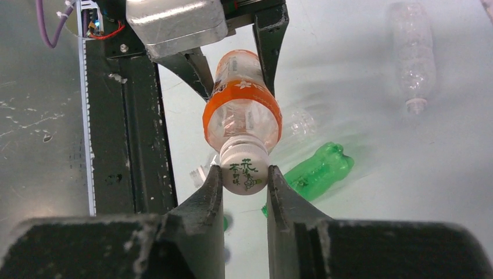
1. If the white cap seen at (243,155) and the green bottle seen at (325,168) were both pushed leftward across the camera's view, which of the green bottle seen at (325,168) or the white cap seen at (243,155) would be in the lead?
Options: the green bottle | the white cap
the white cap
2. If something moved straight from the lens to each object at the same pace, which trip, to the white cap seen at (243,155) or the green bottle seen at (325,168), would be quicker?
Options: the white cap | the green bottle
the white cap
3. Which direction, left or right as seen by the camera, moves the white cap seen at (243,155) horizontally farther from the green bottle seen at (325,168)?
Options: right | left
left
